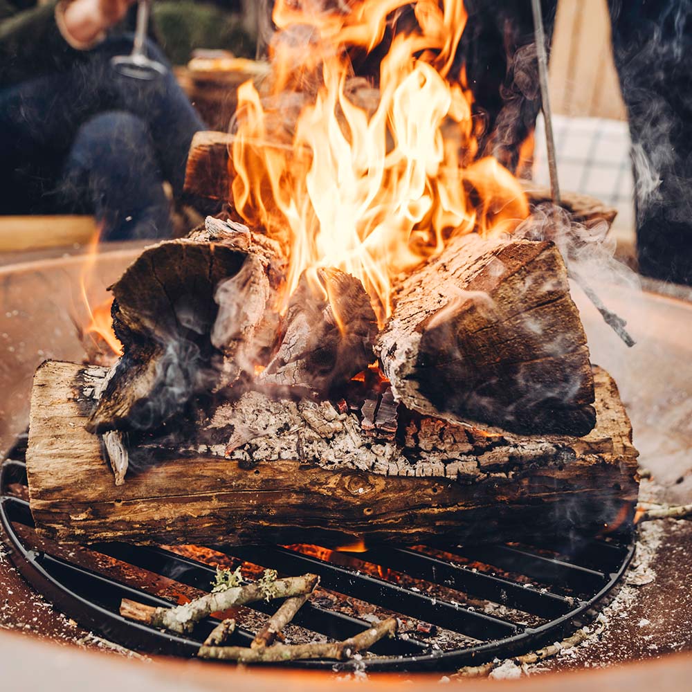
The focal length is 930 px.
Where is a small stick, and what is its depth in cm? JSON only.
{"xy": [302, 649], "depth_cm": 42.6}
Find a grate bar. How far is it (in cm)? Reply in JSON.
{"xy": [208, 573], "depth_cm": 48.3}
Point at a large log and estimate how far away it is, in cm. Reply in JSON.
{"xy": [326, 487], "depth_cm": 47.8}
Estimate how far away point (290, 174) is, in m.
0.631
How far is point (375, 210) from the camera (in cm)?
60.7
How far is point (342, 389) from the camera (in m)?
0.508
